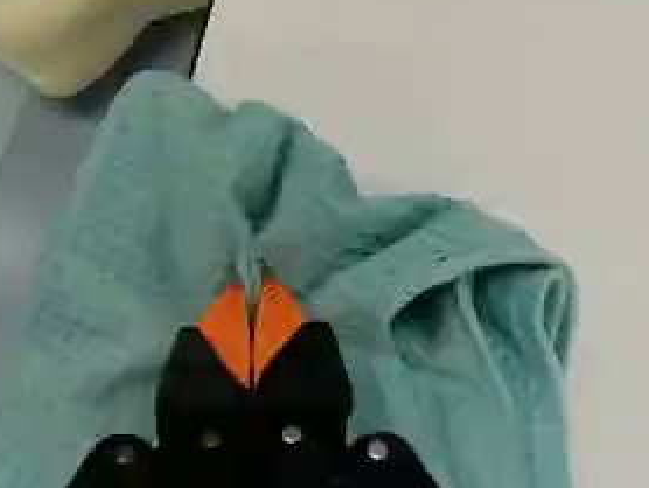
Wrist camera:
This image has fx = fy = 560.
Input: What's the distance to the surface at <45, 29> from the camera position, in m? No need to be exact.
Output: Roughly 0.81 m
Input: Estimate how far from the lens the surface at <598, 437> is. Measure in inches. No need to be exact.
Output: Roughly 8 in
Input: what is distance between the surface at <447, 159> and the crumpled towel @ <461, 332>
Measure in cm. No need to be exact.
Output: Roughly 6 cm
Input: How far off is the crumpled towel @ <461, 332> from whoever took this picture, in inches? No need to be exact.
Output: Roughly 8 in
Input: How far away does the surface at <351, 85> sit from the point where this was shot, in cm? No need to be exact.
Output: Roughly 22 cm
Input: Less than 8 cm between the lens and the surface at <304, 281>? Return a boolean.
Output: False
